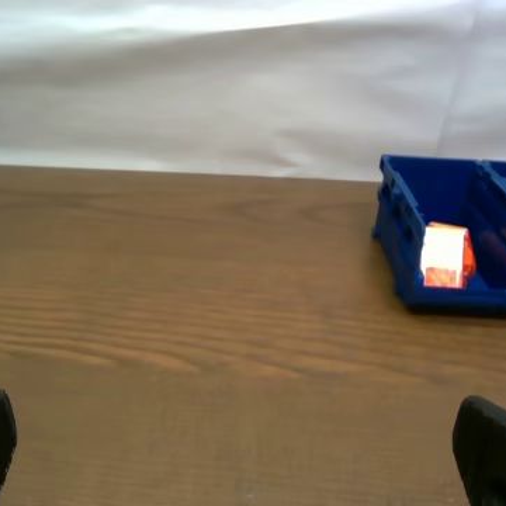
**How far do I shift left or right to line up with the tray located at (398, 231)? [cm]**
I'd say 13.2 centimetres right.

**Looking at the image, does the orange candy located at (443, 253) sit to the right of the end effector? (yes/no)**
Yes.

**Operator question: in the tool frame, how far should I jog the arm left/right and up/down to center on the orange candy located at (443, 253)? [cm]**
It's 16.2 centimetres right and 9.2 centimetres down in the gripper's frame.

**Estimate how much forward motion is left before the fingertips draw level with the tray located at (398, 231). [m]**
Around 0.303 metres forward.

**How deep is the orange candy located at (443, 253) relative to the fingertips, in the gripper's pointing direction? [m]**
0.275 metres or so.

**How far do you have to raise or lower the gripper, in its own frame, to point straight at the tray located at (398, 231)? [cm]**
For the arm to point straight at the tray located at (398, 231), its up/down shift in the gripper frame is 8.5 centimetres down.

